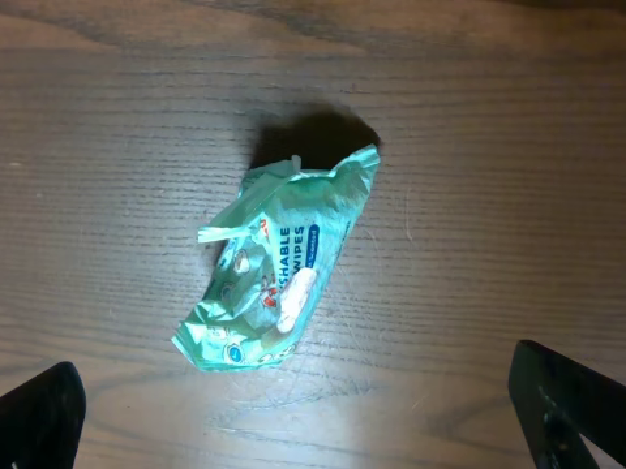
Quick one: gripper-relative move to the green packet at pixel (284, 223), all three components, in cm?

0.0 cm right, 1.0 cm up and 7.1 cm forward

